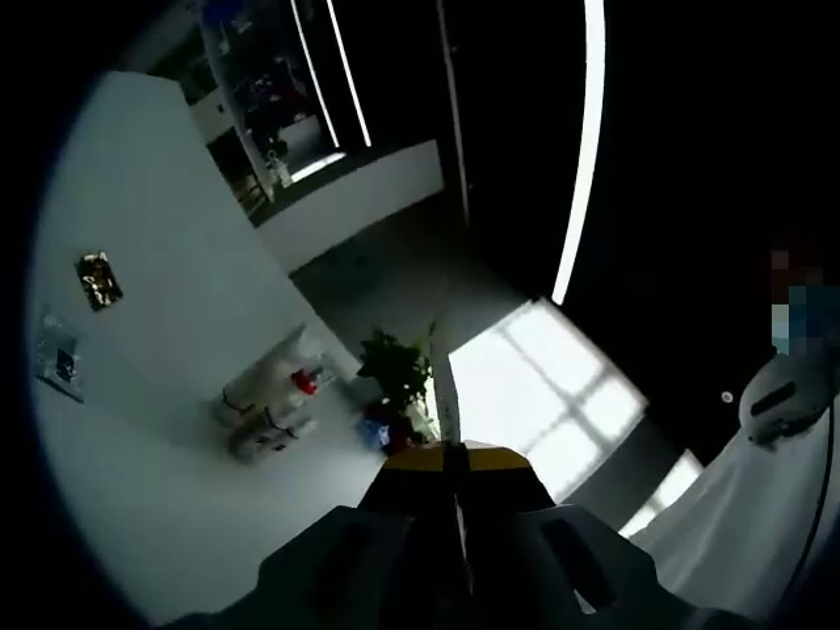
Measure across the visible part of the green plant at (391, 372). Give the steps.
Physical size ≈ 26.4 cm
Edges: (362, 362), (424, 384)
Size in pixels = √((424 - 362)² + (384 - 362)²) = 66 px
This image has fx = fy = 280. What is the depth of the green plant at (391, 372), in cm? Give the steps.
Distance = focal length × physical size / size in pixels = 280 × 26.4 / 66 = 112.0 cm
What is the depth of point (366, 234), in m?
3.605
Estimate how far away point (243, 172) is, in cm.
210.2
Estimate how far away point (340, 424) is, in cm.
70.6
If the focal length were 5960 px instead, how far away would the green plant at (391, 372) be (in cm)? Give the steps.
Distance = focal length × physical size / size in pixels = 5960 × 26.4 / 66 = 2384.0 cm
